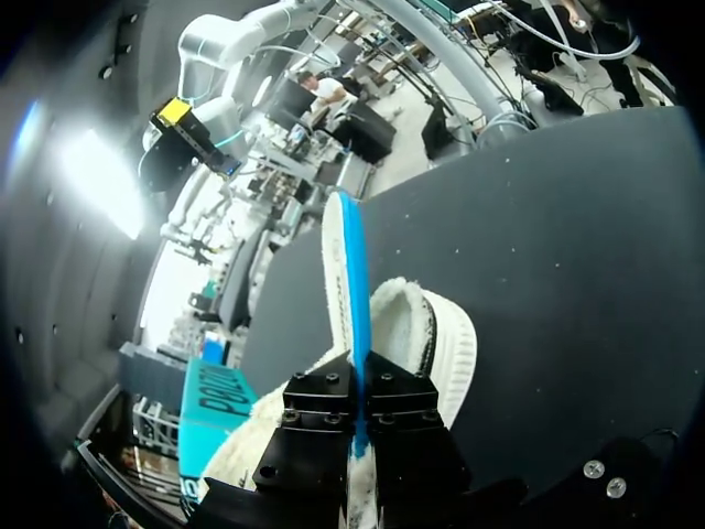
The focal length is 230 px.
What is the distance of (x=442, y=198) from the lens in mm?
217

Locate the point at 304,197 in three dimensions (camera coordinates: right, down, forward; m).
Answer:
(-0.581, -0.786, 2.373)

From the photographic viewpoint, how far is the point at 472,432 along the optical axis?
0.362 ft

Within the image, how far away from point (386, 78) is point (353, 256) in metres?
4.088

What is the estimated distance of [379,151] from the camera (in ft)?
6.506

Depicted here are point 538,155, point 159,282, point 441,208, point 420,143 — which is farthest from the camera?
point 159,282

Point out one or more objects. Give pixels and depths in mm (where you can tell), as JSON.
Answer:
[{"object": "insole", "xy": [349, 274]}, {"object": "shoe", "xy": [447, 346], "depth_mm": 116}]

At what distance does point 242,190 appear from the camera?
10.345ft

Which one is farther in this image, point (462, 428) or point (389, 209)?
point (389, 209)

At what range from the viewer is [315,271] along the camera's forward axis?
38.7 centimetres

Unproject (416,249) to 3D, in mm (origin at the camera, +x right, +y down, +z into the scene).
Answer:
(56, -21, 220)

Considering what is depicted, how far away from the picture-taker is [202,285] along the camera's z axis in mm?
4016

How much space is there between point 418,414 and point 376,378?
2.2 cm

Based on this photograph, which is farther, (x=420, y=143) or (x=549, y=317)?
(x=420, y=143)

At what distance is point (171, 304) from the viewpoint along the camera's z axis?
12.025 ft

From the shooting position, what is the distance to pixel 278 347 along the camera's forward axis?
399 millimetres

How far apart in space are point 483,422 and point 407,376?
84 mm

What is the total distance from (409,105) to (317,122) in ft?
3.678
